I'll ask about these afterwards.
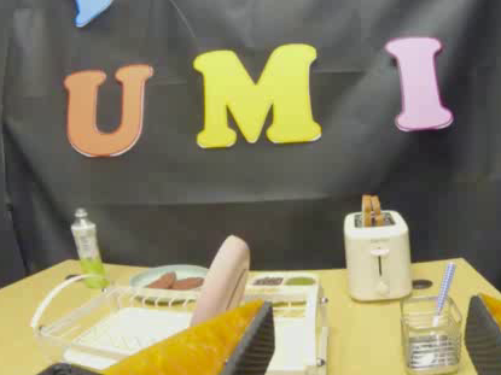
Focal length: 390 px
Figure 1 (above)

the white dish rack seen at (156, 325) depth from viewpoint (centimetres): 66.1
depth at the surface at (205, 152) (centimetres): 109.5
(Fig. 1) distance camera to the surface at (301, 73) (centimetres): 103.4
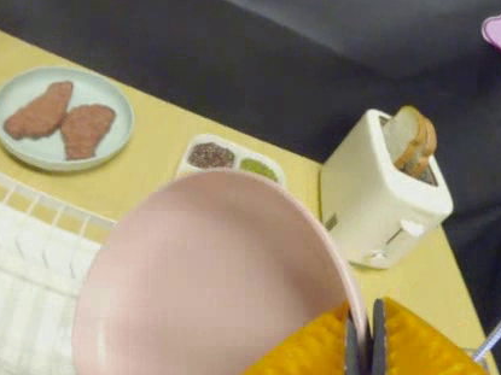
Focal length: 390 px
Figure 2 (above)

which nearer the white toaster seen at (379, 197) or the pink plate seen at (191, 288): pink plate
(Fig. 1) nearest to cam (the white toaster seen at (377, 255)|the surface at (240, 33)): white toaster seen at (377, 255)
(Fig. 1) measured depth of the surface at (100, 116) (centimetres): 114.6
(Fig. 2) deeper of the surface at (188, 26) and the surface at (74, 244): surface at (188, 26)
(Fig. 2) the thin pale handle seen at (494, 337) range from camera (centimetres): 33.4
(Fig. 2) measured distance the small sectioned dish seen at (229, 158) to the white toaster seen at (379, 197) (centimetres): 26.9
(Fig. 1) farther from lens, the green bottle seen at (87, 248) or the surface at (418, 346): green bottle seen at (87, 248)
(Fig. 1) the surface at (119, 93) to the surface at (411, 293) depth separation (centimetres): 40.4
